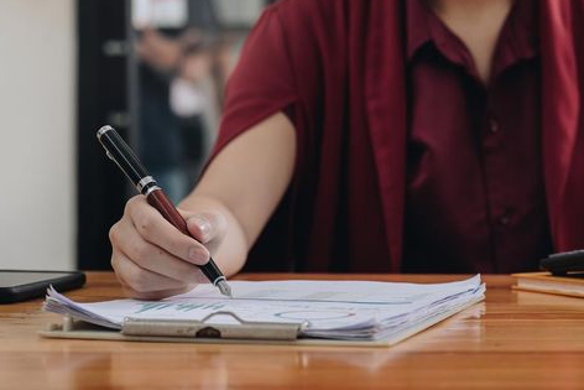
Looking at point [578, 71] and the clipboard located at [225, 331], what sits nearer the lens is the clipboard located at [225, 331].
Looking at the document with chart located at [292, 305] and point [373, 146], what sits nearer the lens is the document with chart located at [292, 305].
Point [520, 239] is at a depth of 160 centimeters.
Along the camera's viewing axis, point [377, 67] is 161 centimeters out.
